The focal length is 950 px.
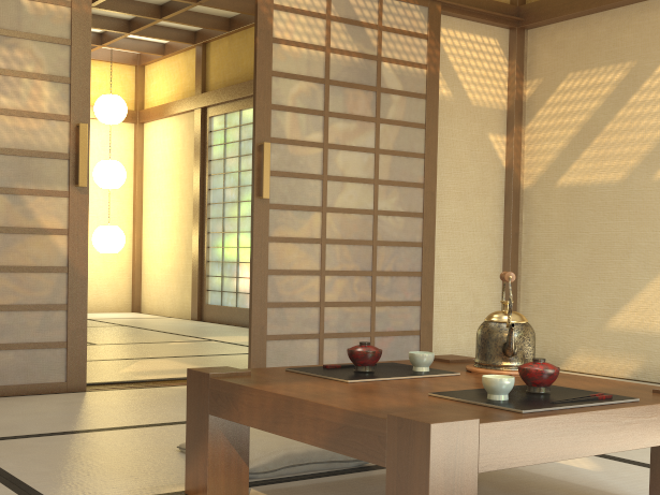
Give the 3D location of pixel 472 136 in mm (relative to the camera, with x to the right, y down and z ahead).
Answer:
(926, -716, 6258)

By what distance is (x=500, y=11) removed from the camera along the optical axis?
20.7 ft

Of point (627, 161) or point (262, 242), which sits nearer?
point (262, 242)

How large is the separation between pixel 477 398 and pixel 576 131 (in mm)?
4236

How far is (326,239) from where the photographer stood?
544 centimetres

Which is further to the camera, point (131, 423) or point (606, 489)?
point (131, 423)

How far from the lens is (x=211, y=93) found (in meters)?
9.74

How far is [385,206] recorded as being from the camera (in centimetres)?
570

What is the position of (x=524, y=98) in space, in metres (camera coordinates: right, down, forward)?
(1.29, -0.99, 6.44)

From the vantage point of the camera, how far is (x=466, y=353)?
6.23 metres

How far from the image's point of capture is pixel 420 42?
5853mm

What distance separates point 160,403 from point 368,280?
5.84 feet

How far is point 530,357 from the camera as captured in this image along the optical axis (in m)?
2.75

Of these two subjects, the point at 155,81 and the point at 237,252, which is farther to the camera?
the point at 155,81

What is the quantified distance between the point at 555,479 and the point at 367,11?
11.3 feet

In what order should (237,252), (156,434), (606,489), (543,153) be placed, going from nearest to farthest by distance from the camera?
(606,489)
(156,434)
(543,153)
(237,252)

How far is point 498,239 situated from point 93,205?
595 centimetres

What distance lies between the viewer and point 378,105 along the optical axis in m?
5.66

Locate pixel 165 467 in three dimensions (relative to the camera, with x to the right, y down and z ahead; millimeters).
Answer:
(-513, 687, 2932)

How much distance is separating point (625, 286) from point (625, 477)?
116 inches

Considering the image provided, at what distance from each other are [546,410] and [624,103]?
415 cm

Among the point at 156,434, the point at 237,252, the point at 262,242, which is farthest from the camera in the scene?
the point at 237,252

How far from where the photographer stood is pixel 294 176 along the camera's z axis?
209 inches
